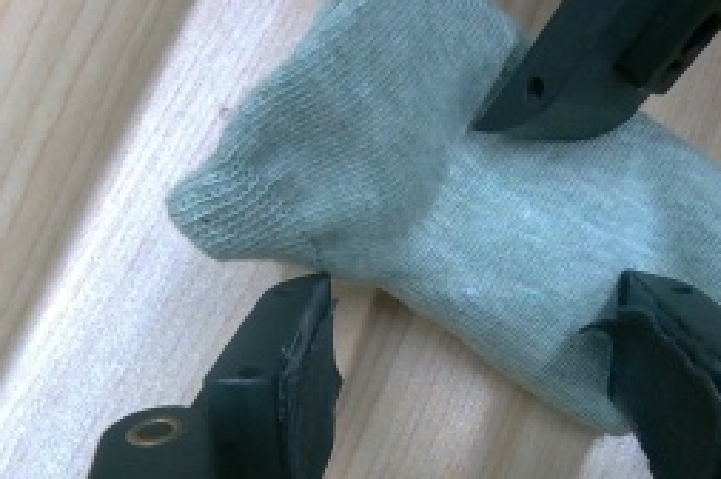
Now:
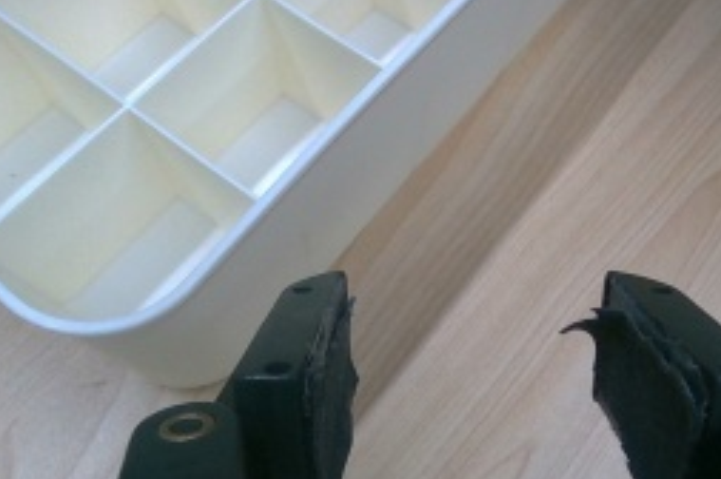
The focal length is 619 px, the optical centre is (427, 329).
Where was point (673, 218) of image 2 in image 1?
hidden
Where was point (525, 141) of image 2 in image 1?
out of view
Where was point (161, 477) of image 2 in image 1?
on the gripper
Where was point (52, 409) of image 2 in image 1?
out of view
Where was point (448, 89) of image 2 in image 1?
out of view
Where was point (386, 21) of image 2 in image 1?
out of view
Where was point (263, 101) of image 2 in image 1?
out of view
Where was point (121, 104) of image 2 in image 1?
out of view
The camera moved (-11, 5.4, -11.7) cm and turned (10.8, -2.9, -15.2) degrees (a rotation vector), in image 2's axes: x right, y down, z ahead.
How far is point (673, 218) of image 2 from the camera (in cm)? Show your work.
Match in image 1: hidden, so can't triangulate
Depth by eye ≈ 23.4 cm
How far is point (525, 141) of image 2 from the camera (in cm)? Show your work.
Match in image 1: out of view, so can't triangulate
Depth by eye ≈ 24.0 cm
